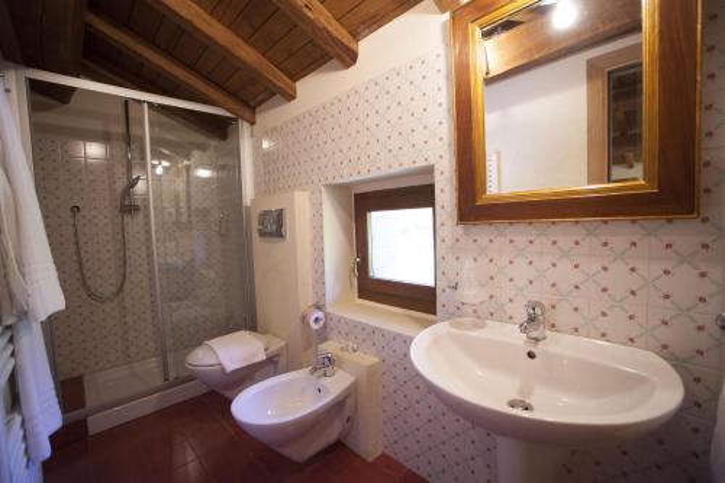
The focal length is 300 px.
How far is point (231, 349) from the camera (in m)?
1.84
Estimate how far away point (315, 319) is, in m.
1.81
